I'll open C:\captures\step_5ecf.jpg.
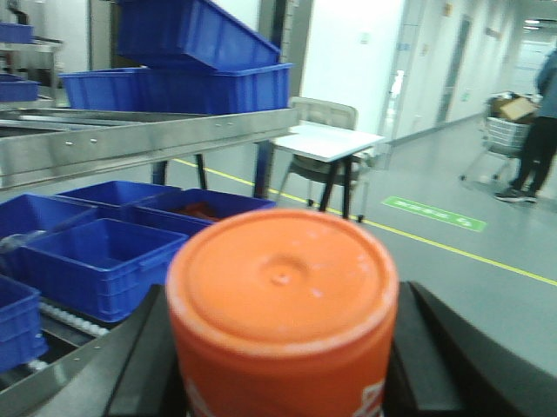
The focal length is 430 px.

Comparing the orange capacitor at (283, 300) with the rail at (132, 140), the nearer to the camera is the orange capacitor.
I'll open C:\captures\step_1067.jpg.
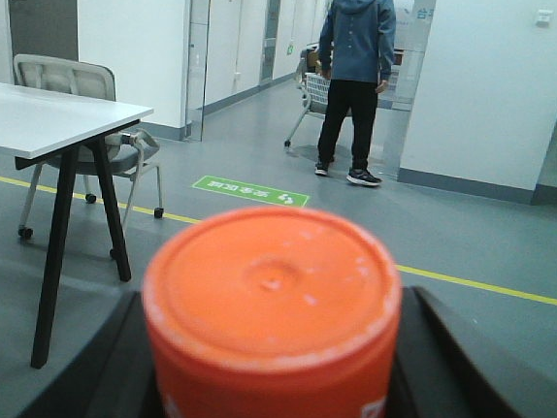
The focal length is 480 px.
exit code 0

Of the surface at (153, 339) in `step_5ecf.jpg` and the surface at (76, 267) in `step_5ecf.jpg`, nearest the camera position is the surface at (153, 339) in `step_5ecf.jpg`.
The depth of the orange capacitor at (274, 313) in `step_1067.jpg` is 3.0 in.
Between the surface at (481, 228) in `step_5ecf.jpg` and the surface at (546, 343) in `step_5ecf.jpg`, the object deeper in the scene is the surface at (481, 228) in `step_5ecf.jpg`.
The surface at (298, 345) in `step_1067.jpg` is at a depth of 2.8 in.
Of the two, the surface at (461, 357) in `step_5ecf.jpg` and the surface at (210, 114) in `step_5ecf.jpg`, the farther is the surface at (210, 114) in `step_5ecf.jpg`.
